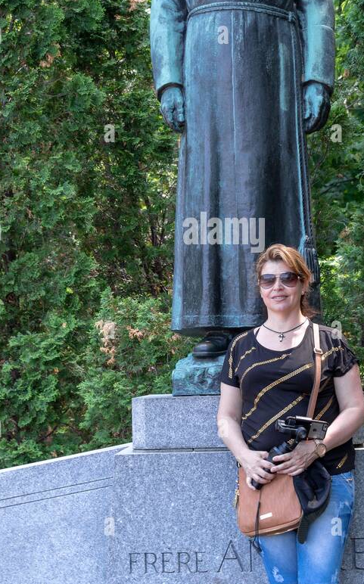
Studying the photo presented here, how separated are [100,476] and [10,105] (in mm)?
3674

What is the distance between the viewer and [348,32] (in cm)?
763

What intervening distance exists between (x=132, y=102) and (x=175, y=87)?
377cm

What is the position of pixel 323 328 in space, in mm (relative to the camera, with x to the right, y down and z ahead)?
(565, 146, 4263)

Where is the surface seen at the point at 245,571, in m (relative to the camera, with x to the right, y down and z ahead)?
(0.28, 1.23, 4.75)

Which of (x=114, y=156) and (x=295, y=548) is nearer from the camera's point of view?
(x=295, y=548)

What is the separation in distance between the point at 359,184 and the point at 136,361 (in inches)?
106

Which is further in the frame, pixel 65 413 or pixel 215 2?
pixel 65 413

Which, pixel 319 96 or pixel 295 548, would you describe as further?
pixel 319 96

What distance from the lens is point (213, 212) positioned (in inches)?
208

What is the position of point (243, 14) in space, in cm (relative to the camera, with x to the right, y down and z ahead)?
(30, -137, 527)

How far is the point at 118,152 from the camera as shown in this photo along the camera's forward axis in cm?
918

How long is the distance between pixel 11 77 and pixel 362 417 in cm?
499

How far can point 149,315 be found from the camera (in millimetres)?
7493

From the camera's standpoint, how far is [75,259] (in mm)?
8191

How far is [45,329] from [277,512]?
4353 millimetres

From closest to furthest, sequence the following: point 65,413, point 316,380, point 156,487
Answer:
point 316,380 < point 156,487 < point 65,413

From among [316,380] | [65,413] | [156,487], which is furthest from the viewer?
[65,413]

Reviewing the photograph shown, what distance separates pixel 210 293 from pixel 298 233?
54cm

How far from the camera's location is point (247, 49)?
5251mm

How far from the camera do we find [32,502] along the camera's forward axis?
5.45 meters

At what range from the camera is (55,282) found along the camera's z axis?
8.07 meters

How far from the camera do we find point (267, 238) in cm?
524
